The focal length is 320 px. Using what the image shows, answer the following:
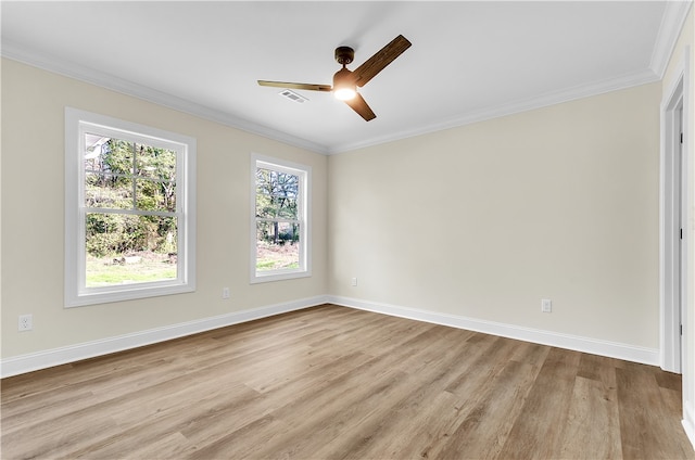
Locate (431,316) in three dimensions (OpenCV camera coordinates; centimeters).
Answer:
(110, 113, 426)

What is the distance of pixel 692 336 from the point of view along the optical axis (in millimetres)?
1882

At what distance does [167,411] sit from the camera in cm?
208

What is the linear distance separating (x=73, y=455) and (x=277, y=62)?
2.96 meters

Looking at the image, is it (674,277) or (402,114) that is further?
(402,114)

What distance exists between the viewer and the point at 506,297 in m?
3.69

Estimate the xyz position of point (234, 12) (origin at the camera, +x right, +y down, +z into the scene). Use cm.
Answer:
(-77, -148, 220)

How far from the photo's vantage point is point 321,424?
1.95 metres

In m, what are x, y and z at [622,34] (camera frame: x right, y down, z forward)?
(2.04, -1.45, 2.41)

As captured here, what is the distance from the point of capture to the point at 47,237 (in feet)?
9.12

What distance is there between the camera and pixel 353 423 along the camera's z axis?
197cm

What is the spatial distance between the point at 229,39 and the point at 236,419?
2685 millimetres

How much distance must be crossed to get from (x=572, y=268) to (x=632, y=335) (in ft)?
2.42

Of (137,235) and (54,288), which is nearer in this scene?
(54,288)

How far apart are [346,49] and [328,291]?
3879mm

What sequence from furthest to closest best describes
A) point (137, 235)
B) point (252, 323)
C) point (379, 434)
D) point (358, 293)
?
point (358, 293) → point (252, 323) → point (137, 235) → point (379, 434)

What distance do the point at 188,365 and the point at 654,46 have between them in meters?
4.60

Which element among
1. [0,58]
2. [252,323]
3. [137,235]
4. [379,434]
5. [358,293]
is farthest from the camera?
[358,293]

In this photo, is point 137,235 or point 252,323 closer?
point 137,235

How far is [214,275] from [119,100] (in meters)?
2.08

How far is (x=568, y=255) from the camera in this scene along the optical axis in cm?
332

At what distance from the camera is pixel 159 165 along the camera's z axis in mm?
3566

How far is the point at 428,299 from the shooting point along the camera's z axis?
14.1ft
